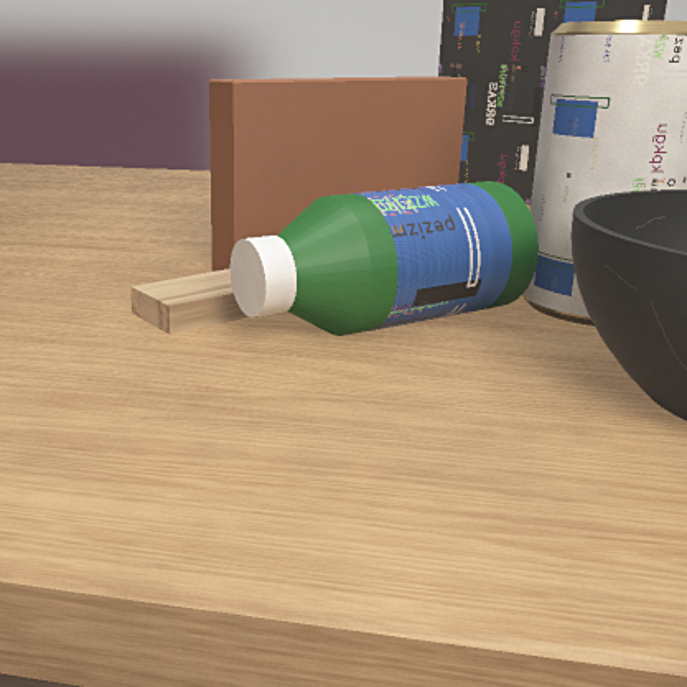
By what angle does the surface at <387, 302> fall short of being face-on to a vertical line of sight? about 71 degrees
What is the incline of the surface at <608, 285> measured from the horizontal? about 78 degrees
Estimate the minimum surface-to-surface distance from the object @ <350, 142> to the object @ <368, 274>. about 5.8cm
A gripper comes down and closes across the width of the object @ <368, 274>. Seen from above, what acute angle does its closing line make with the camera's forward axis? about 34 degrees
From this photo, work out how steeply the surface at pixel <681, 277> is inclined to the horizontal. about 87 degrees
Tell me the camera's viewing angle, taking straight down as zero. about 70 degrees
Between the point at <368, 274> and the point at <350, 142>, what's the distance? about 14.2cm
